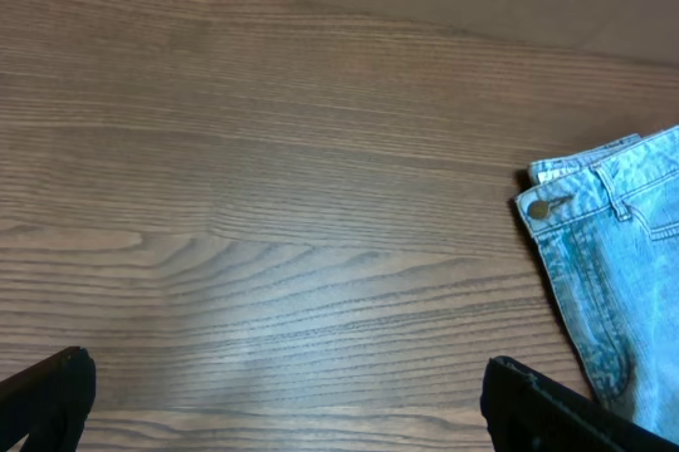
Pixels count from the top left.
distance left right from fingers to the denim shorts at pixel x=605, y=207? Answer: 275 mm right.
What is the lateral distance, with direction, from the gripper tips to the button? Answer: 222 mm right.
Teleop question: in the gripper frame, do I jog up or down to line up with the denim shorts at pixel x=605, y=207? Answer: Down.
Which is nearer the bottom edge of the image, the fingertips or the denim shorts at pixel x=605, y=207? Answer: The fingertips.
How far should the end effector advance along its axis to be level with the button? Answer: 264 mm.
